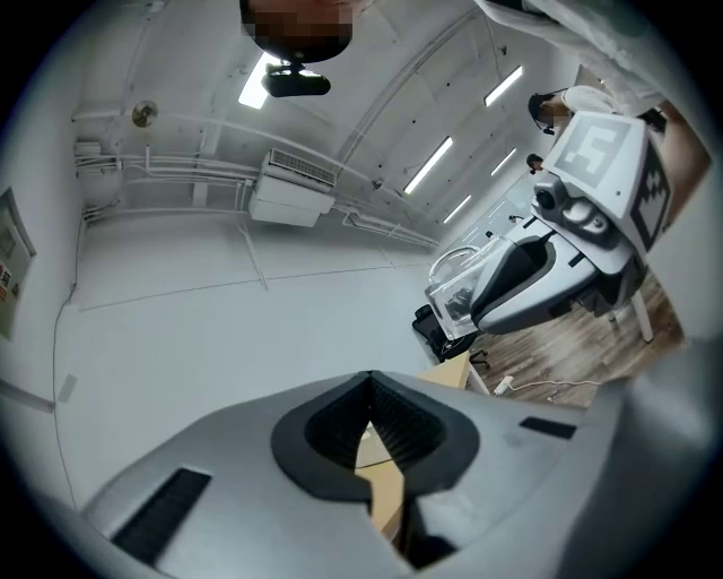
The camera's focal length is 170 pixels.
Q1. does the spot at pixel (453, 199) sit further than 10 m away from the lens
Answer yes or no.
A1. No.

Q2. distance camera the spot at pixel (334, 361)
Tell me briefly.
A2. Somewhere near 1.44 m.

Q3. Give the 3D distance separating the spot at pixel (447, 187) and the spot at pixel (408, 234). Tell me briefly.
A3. I'd say 2.65 m.

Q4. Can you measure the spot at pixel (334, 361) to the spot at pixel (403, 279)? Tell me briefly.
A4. That's roughly 2.31 m.

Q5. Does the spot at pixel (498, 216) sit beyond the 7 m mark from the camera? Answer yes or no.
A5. No.

